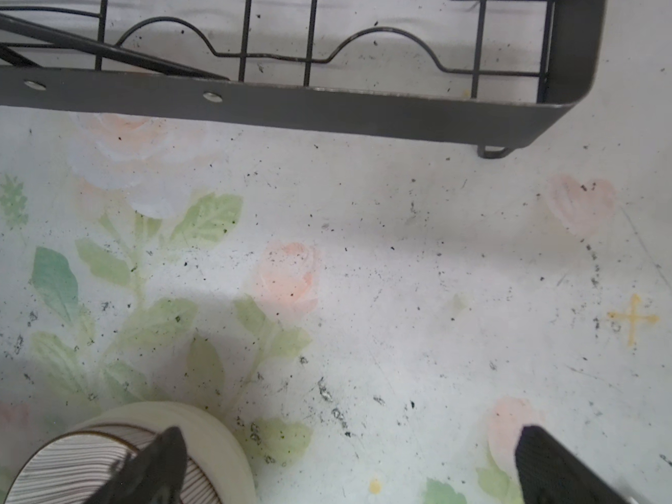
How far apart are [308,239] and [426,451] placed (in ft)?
0.450

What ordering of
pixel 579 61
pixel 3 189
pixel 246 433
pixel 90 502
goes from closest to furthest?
pixel 90 502 < pixel 579 61 < pixel 246 433 < pixel 3 189

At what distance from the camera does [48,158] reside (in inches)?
9.54

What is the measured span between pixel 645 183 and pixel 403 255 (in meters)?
0.137

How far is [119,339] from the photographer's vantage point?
234mm

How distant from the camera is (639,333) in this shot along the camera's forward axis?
18.1 centimetres

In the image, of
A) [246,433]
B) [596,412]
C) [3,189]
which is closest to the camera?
[596,412]

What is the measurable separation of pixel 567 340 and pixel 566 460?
0.452ft

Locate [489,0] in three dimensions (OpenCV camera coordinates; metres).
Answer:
(0.087, -0.134, 0.189)

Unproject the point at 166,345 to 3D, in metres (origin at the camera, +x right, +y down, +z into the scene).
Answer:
(-0.109, 0.057, 0.229)

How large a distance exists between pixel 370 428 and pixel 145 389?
148 mm

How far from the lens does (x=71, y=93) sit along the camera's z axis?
0.581 feet

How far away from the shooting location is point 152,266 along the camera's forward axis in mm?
230

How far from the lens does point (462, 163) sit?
19.6 cm

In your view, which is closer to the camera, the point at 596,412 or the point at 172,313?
the point at 596,412

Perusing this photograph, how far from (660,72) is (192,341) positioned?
310 millimetres

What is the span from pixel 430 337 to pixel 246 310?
114mm

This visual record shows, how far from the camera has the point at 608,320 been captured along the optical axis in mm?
183

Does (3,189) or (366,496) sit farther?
(3,189)

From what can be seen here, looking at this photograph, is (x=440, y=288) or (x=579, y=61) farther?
(x=440, y=288)

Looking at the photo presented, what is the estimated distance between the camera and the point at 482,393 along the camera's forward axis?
0.195 meters

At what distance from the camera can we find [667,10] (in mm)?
177

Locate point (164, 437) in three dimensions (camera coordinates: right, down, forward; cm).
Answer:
(-4.3, 4.4, 9.0)
